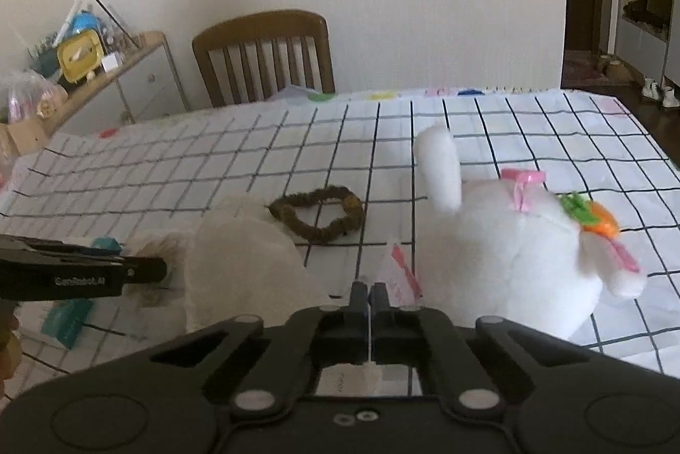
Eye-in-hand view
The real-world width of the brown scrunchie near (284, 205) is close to 6.2 centimetres.
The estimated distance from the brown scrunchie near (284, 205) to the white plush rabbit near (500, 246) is 18.3 centimetres.
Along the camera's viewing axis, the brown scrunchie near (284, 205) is 29.2 centimetres out.
